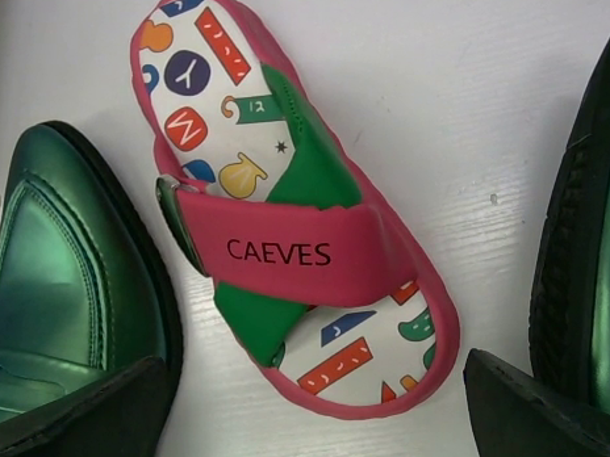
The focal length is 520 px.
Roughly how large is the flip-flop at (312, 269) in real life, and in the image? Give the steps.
Real size ≈ 24.6 cm
Opposite edges: (141, 26), (410, 407)
Size in pixels = √((410 - 141)² + (407 - 26)²) = 466 px
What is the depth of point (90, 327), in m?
0.27
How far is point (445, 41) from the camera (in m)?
0.28
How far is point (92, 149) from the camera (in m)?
0.30
